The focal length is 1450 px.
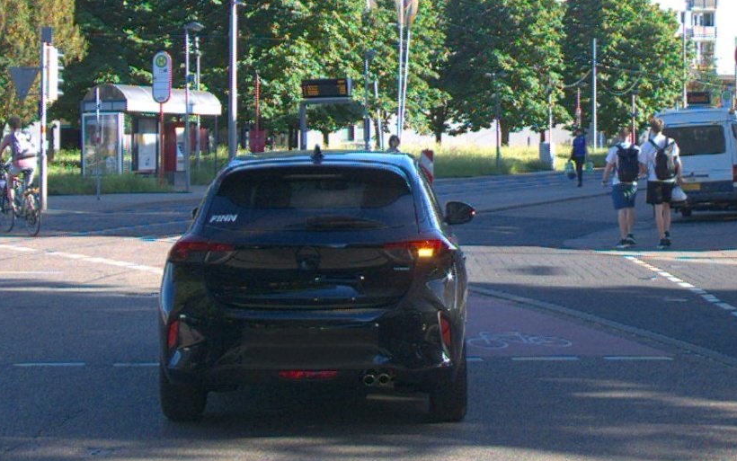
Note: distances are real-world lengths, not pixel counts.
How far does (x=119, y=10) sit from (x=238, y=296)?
178 feet

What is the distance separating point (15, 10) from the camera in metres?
46.4

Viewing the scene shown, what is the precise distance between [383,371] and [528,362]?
2.69m

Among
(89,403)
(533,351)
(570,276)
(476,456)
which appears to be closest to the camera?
(476,456)

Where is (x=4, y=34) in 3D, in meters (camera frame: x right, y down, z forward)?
(-11.72, -6.02, 46.94)

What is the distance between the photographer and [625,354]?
34.4 ft

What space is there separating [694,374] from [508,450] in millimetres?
2765

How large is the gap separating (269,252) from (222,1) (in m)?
50.8

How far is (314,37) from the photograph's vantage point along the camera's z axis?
2428 inches

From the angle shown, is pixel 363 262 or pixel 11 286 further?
pixel 11 286

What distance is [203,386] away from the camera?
7.47m

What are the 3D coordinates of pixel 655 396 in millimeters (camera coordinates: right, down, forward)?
(1754, 967, 8866)

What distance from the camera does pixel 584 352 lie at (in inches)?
414

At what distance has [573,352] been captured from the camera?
1051 centimetres

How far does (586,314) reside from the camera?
1294cm

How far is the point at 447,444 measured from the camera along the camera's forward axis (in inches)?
291

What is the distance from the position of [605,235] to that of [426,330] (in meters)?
17.3

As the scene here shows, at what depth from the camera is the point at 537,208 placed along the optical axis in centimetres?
3234

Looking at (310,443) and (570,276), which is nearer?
(310,443)

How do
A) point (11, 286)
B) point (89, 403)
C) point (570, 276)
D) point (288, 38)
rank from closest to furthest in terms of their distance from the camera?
point (89, 403) < point (11, 286) < point (570, 276) < point (288, 38)

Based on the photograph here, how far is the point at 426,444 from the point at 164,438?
4.45 ft

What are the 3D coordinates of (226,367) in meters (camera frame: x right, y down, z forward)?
(-0.72, 0.67, 7.53)

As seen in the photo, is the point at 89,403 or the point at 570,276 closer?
the point at 89,403
